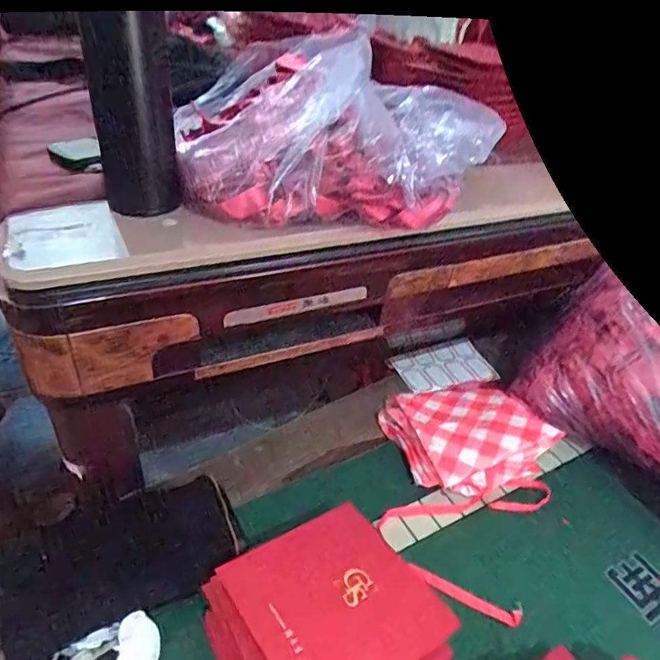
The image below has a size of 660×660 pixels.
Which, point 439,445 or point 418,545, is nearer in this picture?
point 418,545

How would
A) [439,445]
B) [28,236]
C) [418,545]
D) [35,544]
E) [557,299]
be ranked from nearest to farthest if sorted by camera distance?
1. [28,236]
2. [418,545]
3. [439,445]
4. [557,299]
5. [35,544]

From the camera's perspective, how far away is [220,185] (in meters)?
0.450

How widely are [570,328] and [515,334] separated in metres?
0.082

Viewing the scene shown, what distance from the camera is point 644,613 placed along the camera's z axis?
474 mm

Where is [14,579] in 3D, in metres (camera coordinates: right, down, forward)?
(-0.544, 0.430, 0.894)

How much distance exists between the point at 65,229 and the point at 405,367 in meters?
0.463

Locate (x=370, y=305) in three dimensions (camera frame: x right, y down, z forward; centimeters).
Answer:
(4.2, -2.5, 53.4)

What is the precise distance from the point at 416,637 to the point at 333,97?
44.9 centimetres

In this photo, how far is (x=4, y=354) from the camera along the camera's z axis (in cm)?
72.5

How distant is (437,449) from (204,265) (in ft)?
1.038

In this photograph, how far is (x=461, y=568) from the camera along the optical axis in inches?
19.41

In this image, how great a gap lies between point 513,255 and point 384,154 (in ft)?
0.710

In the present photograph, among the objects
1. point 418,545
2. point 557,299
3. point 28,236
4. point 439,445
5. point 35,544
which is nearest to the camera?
point 28,236

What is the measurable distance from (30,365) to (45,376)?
1.4 cm

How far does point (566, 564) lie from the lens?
50.7cm

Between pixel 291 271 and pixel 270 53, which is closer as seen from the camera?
pixel 291 271

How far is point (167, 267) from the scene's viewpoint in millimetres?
414

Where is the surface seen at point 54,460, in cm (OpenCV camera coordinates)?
(-51.0, 24.1, 95.9)

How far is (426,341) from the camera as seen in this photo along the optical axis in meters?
0.635

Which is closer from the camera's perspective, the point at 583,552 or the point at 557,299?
the point at 583,552

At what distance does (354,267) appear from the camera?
492mm

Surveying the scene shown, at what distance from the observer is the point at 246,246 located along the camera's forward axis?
443 millimetres
